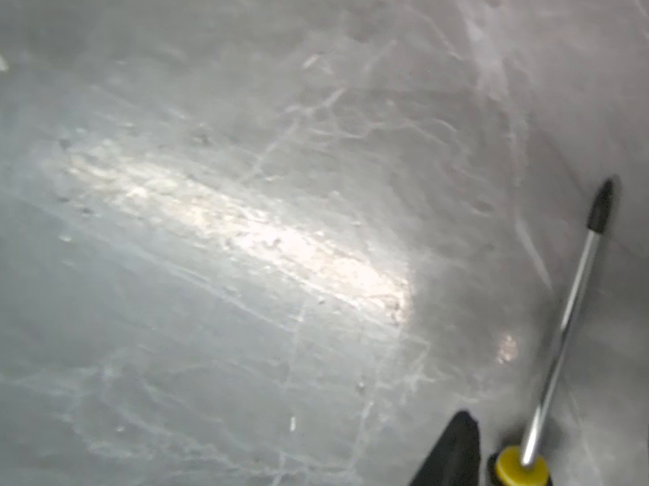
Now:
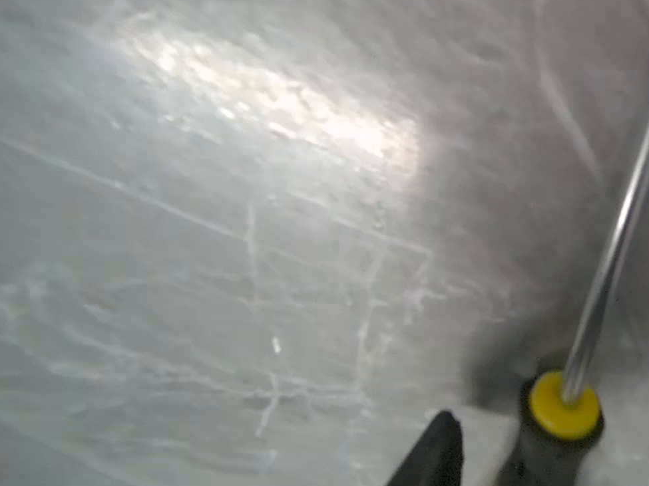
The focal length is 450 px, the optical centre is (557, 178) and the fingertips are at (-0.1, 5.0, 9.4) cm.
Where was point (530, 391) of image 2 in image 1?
[495, 461]
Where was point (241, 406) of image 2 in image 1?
[246, 485]
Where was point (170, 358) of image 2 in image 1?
[199, 437]
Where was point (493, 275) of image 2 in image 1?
[472, 362]
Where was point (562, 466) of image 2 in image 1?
out of view
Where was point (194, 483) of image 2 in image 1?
out of view
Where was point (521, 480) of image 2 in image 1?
out of view
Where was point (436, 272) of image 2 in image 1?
[431, 360]
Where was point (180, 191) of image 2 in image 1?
[254, 293]
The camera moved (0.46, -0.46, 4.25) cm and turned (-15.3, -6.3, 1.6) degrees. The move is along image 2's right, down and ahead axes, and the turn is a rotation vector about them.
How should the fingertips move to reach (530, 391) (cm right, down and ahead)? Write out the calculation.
Match in image 1: (495, 461)
Lens distortion: small
Without the rotation = (495, 461) rotated by (15.3, 6.3, -1.6) degrees = (555, 314)
Shift in y = 314 - 391 = -77 px
Pixels from centre = 314 - 178 = 136 px
Depth = (focal length × move down - pixels from centre × move ahead) / shift = (450 × (-0.46) - 136 × 4.25) / (-77) = (-207 - 578) / (-77) = -785 / (-77) = 10.2 cm
Right of the camera ≈ -0.6 cm
Down from the camera ≈ 4.6 cm
Offset = (right, down, depth) - fingertips = (-0.6, 4.6, 10.2) - (-0.1, 5.0, 9.4) = (-0.5, -0.4, 0.8) cm
Between the fingers? maybe
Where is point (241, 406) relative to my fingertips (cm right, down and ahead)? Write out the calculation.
Match in image 1: (246, 485)
Lens distortion: small
Without the rotation = (246, 485) rotated by (15.3, 6.3, -1.6) degrees = (352, 327)
Shift in x = 352 - 241 = 111 px
Pixels from centre = 352 - 557 = -205 px
Depth = (focal length × move right - pixels from centre × move ahead) / shift = (450 × 0.46 - (-205) × 4.25) / 111 = (207 - (-871.25)) / 111 = 1078.25 / 111 = 9.7 cm
Right of the camera ≈ -6.9 cm
Down from the camera ≈ 4.7 cm
Offset = (right, down, depth) - fingertips = (-6.9, 4.7, 9.7) - (-0.1, 5.0, 9.4) = (-6.8, -0.3, 0.3) cm
Between the fingers? no
